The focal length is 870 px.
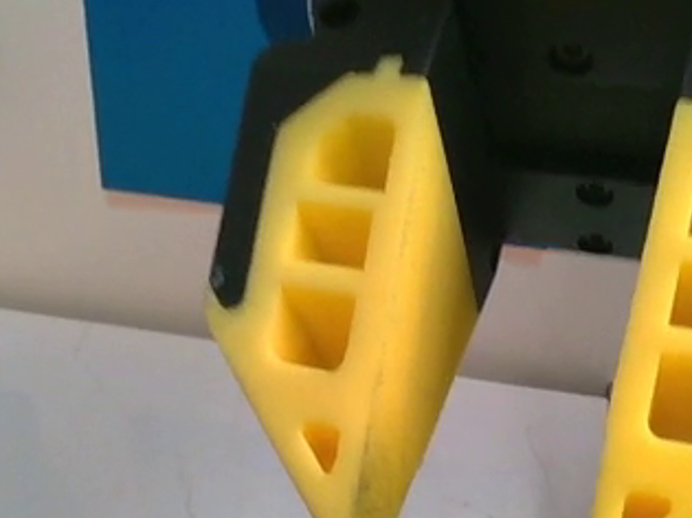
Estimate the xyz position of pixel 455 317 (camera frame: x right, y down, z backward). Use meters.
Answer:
(0.018, 0.010, -0.141)

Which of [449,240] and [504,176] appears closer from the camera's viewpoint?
[449,240]

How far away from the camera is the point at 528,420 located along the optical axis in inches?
28.72

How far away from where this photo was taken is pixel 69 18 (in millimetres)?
785

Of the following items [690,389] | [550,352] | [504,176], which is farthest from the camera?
[550,352]

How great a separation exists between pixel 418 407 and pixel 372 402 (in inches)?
0.81

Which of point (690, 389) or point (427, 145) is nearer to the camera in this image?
point (690, 389)

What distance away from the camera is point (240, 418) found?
72.1cm

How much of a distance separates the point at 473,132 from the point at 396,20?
0.024 metres

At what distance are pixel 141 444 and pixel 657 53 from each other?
62.3 centimetres

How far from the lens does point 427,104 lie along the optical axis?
0.393ft

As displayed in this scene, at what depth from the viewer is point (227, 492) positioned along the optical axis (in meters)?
0.634

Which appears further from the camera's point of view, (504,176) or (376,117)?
(504,176)

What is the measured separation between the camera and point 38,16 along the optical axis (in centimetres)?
79.1

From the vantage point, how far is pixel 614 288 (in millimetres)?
756

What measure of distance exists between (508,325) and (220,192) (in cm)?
29.1

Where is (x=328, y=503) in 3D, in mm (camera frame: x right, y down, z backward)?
(-2, 31, -107)

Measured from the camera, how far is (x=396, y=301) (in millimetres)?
113

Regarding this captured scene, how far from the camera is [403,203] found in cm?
11.5

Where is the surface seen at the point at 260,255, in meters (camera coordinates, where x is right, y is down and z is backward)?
(-0.011, 0.000, -0.119)

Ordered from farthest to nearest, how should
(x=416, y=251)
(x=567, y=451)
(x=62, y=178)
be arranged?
1. (x=62, y=178)
2. (x=567, y=451)
3. (x=416, y=251)

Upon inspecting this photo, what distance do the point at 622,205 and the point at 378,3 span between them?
0.055m

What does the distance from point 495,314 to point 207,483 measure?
30.7cm
